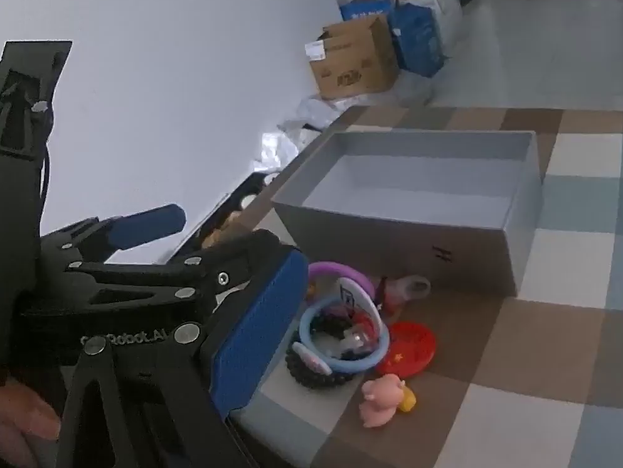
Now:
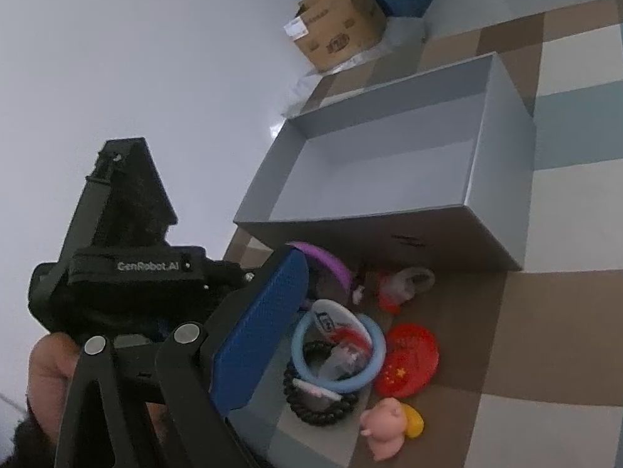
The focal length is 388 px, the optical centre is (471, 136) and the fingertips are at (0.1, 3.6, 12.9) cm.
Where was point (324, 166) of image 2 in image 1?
[356, 179]
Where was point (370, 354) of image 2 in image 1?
[376, 343]
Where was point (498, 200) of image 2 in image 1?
[517, 239]
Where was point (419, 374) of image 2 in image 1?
[416, 362]
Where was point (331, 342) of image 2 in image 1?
[348, 321]
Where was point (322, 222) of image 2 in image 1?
[364, 219]
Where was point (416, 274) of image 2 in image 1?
[417, 282]
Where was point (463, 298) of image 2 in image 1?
[465, 311]
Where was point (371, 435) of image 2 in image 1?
[373, 400]
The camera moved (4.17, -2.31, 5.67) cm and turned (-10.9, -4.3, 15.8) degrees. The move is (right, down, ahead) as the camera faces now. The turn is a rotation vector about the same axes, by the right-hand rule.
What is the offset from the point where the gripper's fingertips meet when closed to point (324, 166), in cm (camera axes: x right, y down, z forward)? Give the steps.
Match in image 1: (356, 179)
Lens distortion: small
Corrected for the turn = (356, 179) rotated by (10.9, 4.3, -15.8) degrees = (393, 131)
Parallax in x = 393 - 324 = 69 px
Pixels from centre = 393 - 471 = -78 px
Depth = (focal length * move right - pixels from centre * move ahead) / parallax = (388 * 4.17 - (-78) * 5.67) / 69 = (1617.96 - (-442.26)) / 69 = 2060.22 / 69 = 29.9 cm
Right of the camera ≈ -12.0 cm
Down from the camera ≈ 2.4 cm
Offset = (right, down, depth) - fingertips = (-12.0, 2.4, 29.9) - (0.1, 3.6, 12.9) = (-12.1, -1.2, 17.0) cm
Is that point where the fingertips would close? no
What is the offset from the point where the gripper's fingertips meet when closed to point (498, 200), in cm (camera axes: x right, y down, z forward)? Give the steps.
Match in image 1: (517, 239)
Lens distortion: small
Corrected for the turn = (517, 239) rotated by (10.9, 4.3, -15.8) degrees = (561, 145)
Parallax in x = 561 - 498 = 63 px
Pixels from centre = 561 - 471 = 90 px
Depth = (focal length * move right - pixels from centre * move ahead) / parallax = (388 * 4.17 - 90 * 5.67) / 63 = (1617.96 - 510.3) / 63 = 1107.66 / 63 = 17.6 cm
Right of the camera = (x - centre x) * depth / focal length = (498 - 471) * 17.6 / 388 = 1.2 cm
Down from the camera = (y - centre y) * depth / focal length = (200 - 136) * 17.6 / 388 = 2.9 cm
Offset = (right, down, depth) - fingertips = (1.2, 2.9, 17.6) - (0.1, 3.6, 12.9) = (1.1, -0.7, 4.7) cm
Is that point where the fingertips would close? no
